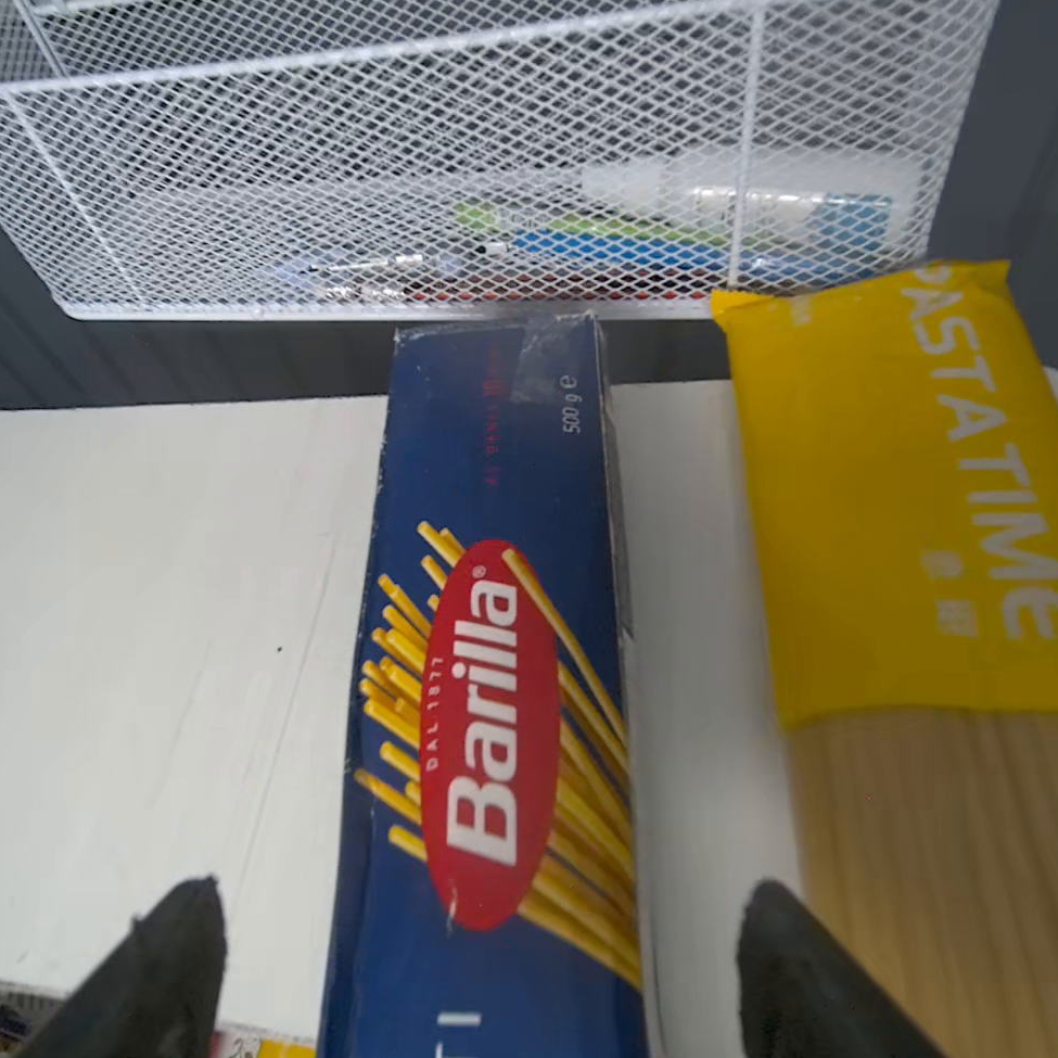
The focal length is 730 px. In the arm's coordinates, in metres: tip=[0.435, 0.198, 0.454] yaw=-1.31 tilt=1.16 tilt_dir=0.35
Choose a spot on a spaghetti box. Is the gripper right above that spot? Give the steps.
Spaghetti box: at (492, 662)
Where the gripper would land: (530, 989)
Offset right in the picture: about -0.005 m
Offset up in the picture: about 0.061 m
Picture right, in the arm's axes = (cos(yaw), sin(yaw)) = (cos(-1.31), sin(-1.31)) = (0.258, -0.966)
Picture up, in the arm's axes = (-sin(yaw), cos(yaw)) = (0.966, 0.258)
Move = offset right * picture right + offset up * picture up = -0.005 * (0.258, -0.966) + 0.061 * (0.966, 0.258) = (0.058, 0.021) m
Goal = tip + move = (0.435, 0.198) + (0.058, 0.021) = (0.493, 0.219) m
Distance to move = sqrt(0.058^2 + 0.021^2) = 0.062 m
Lined up (within 0.02 m)? 0.062 >= 0.02, so no
